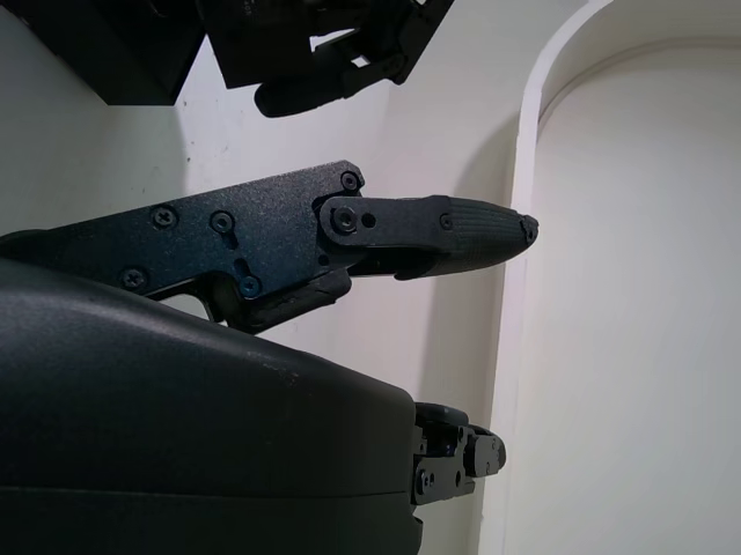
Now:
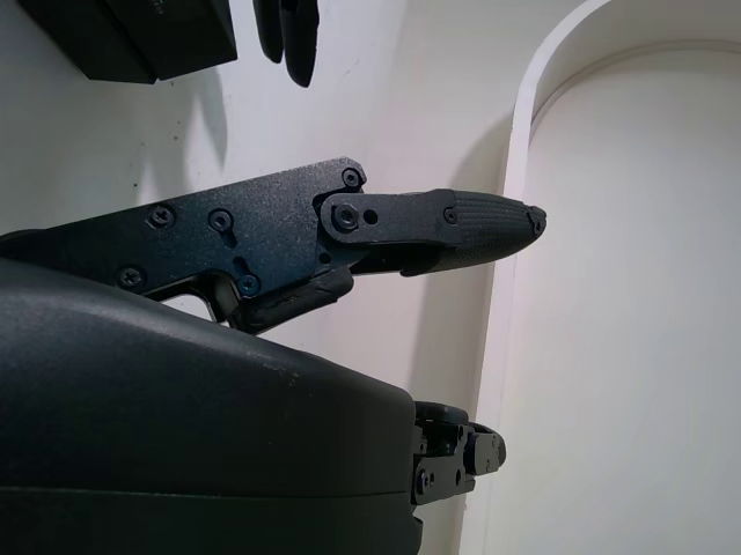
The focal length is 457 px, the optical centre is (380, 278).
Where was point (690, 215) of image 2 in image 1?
[699, 215]
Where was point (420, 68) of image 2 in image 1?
[423, 72]
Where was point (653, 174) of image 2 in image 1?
[661, 174]
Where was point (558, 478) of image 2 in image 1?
[573, 483]
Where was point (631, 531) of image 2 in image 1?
[649, 537]
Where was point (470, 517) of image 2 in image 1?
[487, 527]
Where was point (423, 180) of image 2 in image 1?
[428, 185]
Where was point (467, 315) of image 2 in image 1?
[476, 319]
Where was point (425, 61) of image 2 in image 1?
[428, 65]
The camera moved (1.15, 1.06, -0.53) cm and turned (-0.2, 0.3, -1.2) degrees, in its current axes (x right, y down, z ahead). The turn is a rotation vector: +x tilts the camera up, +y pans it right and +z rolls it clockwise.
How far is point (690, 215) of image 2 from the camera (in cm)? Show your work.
Same point in image 1: (699, 215)
Lens distortion: small
Without the rotation = (699, 215) rotated by (0.2, -0.3, 1.2) degrees = (697, 220)
Parallax in x = 697 − 690 = 7 px, too small to triangulate
Depth by eye ≈ 95.1 cm
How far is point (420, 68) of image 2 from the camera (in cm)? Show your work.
Same point in image 1: (423, 72)
Lens distortion: small
Without the rotation = (423, 72) rotated by (0.2, -0.3, 1.2) degrees = (425, 71)
Parallax in x = 425 − 420 = 5 px, too small to triangulate
Depth by eye ≈ 119.9 cm
